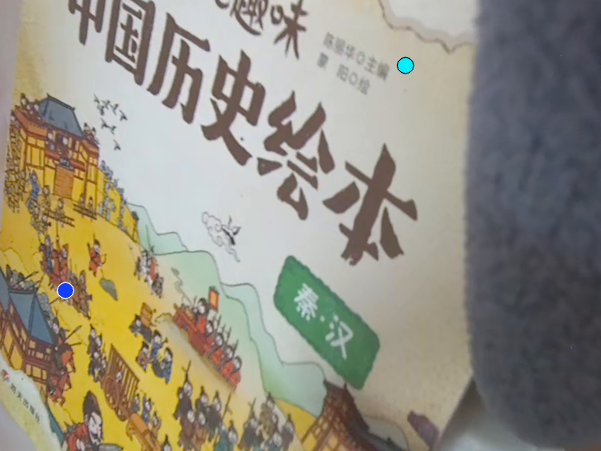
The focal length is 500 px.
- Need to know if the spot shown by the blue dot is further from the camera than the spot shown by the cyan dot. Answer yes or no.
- yes
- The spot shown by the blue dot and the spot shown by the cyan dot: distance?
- 6.2 in or so.
